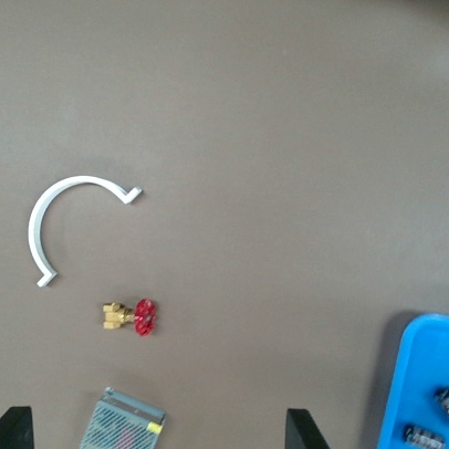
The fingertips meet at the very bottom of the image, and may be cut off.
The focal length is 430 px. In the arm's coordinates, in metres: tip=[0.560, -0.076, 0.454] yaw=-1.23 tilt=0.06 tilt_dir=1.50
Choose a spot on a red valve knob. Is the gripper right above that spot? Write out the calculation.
Red valve knob: at (144, 317)
Where the gripper would land: (197, 292)
Offset right in the image ≈ -0.072 m
Offset up in the image ≈ -0.030 m
Image right, in the arm's axes = (cos(yaw), sin(yaw)) = (cos(-1.23), sin(-1.23)) = (0.334, -0.942)
Image up, in the arm's axes = (-sin(yaw), cos(yaw)) = (0.942, 0.334)
Move = offset right × image right + offset up × image up = -0.072 × (0.334, -0.942) + (-0.030) × (0.942, 0.334) = (-0.052, 0.058) m
Target = tip + move = (0.560, -0.076) + (-0.052, 0.058) = (0.508, -0.018) m
Length of the move = √((-0.052)² + 0.058²) = 0.078 m
Lined up (within 0.02 m)? 0.078 ≥ 0.02, so no
